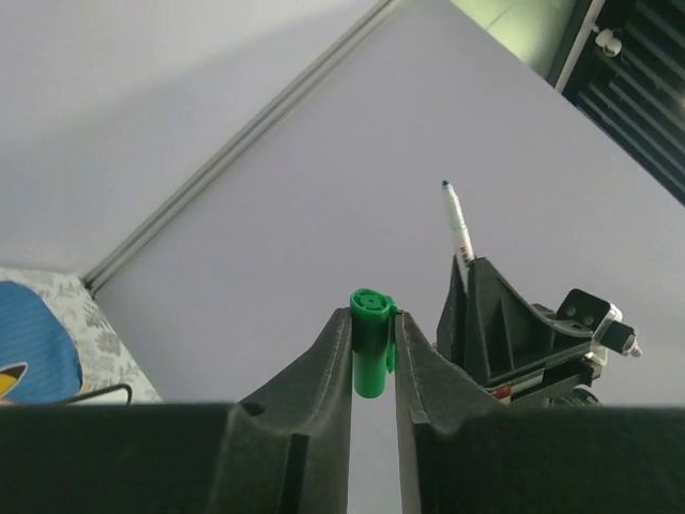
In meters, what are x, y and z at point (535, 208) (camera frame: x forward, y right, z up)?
(0.827, 0.360, 0.090)

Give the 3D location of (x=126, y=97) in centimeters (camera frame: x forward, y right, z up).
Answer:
(73.3, -32.7, 24.3)

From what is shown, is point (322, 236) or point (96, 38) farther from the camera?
point (322, 236)

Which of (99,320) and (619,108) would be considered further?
(619,108)

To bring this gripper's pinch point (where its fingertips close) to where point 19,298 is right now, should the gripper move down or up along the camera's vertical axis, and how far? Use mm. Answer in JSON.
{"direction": "down", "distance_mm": 43}

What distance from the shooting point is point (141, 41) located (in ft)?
2.215

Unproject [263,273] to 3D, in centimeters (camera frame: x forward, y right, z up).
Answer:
(94.2, -15.5, -3.4)

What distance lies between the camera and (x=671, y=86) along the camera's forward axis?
2.125 meters

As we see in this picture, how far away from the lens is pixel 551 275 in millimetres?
804

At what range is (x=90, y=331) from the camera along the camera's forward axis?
87.5 cm

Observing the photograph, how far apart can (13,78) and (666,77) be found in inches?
102.60

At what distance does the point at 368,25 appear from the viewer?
95.4cm

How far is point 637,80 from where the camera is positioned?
2268 mm

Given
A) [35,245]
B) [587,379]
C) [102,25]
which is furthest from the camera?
[35,245]

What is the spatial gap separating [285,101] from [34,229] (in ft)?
1.665

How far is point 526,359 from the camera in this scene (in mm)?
302

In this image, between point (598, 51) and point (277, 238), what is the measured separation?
2.247 meters

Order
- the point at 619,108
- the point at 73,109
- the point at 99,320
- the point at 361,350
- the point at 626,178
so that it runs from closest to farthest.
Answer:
the point at 361,350 < the point at 73,109 < the point at 626,178 < the point at 99,320 < the point at 619,108

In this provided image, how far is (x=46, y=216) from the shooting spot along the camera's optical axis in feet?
2.664

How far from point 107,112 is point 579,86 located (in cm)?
278.4

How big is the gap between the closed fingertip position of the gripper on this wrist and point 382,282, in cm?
73.5

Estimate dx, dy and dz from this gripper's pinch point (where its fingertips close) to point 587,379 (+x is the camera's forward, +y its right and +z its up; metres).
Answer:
(0.163, 0.163, -0.067)

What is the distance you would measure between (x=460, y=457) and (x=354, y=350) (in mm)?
102

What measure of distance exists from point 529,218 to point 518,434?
2.845 ft

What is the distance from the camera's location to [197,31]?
72.0cm

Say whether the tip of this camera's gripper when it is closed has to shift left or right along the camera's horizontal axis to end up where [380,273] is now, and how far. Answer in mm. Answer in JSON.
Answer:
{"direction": "right", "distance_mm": 64}

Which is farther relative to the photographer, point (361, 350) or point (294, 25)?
point (294, 25)
